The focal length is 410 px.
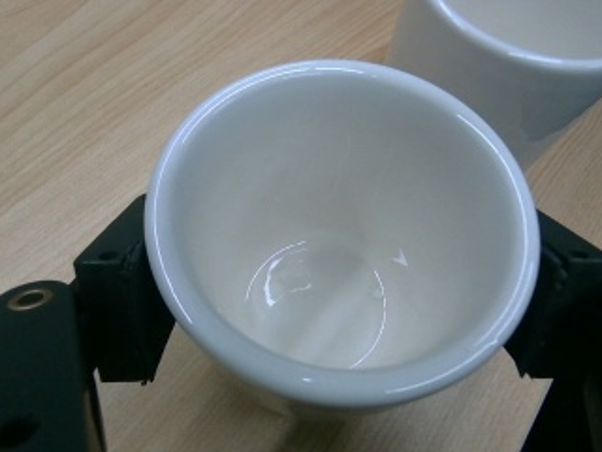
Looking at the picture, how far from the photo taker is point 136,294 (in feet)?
0.246

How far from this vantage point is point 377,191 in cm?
11.1

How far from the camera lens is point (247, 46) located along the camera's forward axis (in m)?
0.187

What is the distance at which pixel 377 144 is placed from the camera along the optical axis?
0.333 feet

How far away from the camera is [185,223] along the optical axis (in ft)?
0.281

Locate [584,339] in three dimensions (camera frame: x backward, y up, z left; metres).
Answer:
(-0.078, -0.022, -0.055)

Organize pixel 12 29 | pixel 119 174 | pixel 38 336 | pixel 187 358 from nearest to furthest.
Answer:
pixel 38 336
pixel 187 358
pixel 119 174
pixel 12 29

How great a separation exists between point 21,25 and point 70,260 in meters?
0.123

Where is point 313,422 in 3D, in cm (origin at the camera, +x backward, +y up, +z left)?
(-11.8, -5.7, -0.4)

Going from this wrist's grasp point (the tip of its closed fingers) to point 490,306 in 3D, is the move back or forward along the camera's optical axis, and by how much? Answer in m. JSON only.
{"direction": "back", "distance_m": 0.033}

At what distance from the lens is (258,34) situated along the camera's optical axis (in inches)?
7.54

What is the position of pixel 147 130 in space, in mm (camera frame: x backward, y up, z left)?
(-160, 37, 60)

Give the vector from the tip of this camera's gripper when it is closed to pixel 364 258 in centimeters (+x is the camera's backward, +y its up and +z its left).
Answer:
(-1.8, -1.5, -1.5)

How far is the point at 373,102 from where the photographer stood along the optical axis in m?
0.095

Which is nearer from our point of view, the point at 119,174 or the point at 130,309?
the point at 130,309

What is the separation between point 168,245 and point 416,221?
0.205 feet

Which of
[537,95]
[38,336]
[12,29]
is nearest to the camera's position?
[38,336]

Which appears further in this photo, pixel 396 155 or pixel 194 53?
pixel 194 53

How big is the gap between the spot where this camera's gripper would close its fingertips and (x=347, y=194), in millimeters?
13

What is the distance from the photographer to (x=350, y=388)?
6.2 cm

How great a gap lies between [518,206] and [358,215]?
0.047 meters

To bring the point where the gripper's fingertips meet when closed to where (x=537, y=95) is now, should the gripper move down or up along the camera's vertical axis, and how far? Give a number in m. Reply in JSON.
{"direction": "up", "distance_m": 0.028}

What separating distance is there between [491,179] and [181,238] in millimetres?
65

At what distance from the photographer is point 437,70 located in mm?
108

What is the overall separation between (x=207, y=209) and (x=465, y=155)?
0.196 ft

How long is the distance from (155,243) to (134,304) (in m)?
0.012

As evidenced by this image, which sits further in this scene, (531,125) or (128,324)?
(531,125)
